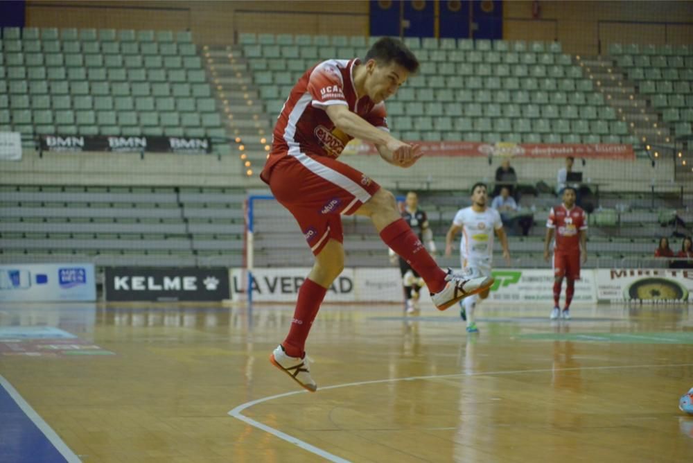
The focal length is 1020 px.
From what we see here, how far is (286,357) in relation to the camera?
19.9 feet

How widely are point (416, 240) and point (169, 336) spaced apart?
681 cm

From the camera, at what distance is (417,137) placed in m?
26.3

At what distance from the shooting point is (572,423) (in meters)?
5.61

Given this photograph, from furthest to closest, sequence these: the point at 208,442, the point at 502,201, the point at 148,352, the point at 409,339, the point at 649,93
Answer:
the point at 649,93, the point at 502,201, the point at 409,339, the point at 148,352, the point at 208,442

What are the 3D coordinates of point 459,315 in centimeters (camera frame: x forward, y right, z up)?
(1828, 202, -150)

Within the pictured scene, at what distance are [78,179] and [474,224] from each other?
43.5 feet

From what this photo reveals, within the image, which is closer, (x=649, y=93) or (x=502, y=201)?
(x=502, y=201)

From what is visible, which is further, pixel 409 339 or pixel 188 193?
pixel 188 193

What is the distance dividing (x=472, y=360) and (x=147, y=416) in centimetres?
422

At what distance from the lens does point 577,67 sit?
29766 millimetres

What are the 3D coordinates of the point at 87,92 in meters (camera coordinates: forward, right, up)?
(26.20, -6.67, 3.58)

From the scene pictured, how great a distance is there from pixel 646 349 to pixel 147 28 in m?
21.7

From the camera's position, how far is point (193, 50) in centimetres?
2847

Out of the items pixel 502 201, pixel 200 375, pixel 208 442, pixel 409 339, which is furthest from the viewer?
pixel 502 201

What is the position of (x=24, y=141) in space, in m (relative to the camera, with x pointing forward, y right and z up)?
(24.03, -7.61, 2.12)

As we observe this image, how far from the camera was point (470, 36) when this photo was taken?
31516 millimetres

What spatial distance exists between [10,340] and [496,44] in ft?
71.7

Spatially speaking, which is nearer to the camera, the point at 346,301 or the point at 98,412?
the point at 98,412

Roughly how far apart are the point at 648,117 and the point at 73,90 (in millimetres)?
15769

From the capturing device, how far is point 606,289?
22.8m

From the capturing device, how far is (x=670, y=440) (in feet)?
16.7

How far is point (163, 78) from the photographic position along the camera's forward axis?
27094 millimetres
